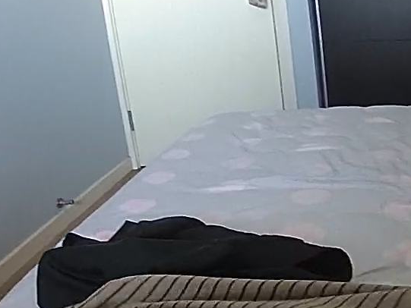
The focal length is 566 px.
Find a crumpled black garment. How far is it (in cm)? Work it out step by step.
Pixel: (181, 255)
Endpoints: (36, 273), (310, 243)
Size in the image = √((310 − 36)² + (273 − 243)²) = 276 px
Physical size ≈ 35.3 cm
Depth = focal length × physical size ÷ size in the image = 566 × 35.3 ÷ 276 = 72.4 cm
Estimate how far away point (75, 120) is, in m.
2.202
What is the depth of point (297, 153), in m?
1.240
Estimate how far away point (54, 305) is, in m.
0.679
